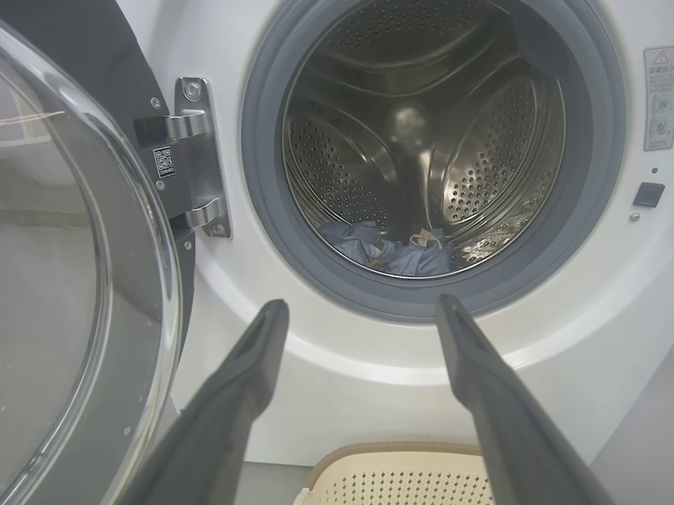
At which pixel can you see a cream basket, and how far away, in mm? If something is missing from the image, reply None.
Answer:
(399,474), 468 mm
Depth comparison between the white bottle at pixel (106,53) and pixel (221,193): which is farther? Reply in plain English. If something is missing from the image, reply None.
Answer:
None
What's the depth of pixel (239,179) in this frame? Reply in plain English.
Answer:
Close to 344 mm.
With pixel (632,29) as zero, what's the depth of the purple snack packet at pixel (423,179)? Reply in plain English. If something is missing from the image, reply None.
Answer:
None
